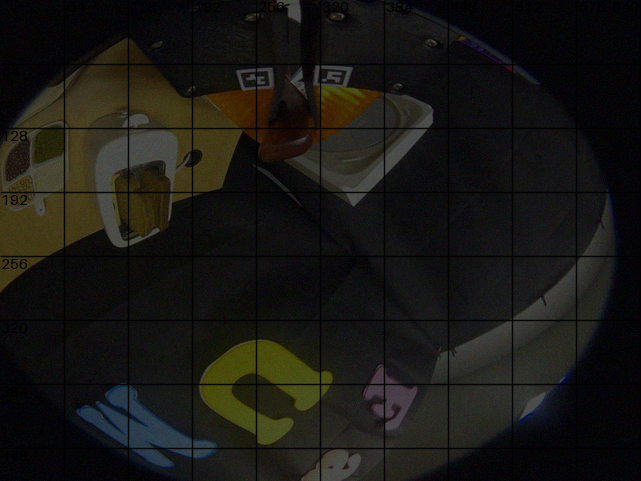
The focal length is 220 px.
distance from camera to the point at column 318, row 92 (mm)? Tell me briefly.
Around 74 mm.

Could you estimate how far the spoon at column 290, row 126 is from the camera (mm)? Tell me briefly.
Maybe 92 mm.

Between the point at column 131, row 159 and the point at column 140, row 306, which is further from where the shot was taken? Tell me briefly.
I think the point at column 140, row 306.

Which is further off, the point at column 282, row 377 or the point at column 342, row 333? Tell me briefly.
The point at column 342, row 333, it's more distant.

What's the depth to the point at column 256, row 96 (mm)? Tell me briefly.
It's roughly 75 mm from the lens.

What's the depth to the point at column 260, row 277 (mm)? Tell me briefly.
566 mm from the camera.

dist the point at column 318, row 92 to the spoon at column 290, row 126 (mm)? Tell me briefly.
~26 mm

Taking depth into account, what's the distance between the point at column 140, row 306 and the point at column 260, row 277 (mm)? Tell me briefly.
336 mm or so.

